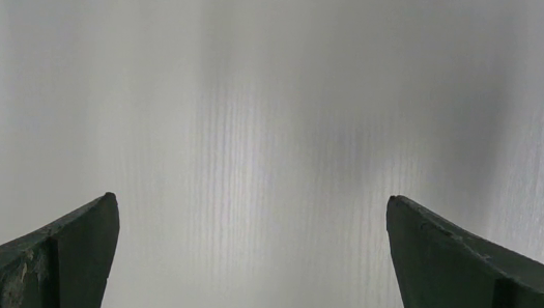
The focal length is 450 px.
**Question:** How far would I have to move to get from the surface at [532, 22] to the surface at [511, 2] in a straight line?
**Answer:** Approximately 1.1 cm.

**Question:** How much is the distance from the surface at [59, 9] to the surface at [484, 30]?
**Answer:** About 26.1 cm apart.

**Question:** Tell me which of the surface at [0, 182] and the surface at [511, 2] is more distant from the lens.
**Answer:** The surface at [0, 182] is farther.

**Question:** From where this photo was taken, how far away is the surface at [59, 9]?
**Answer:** 29.6 cm.

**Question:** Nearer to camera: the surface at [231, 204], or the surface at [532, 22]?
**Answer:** I'd say the surface at [532, 22].

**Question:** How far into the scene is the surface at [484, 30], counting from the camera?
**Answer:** The depth is 18.9 cm.

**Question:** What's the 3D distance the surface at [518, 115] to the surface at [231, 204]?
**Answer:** 15.1 cm

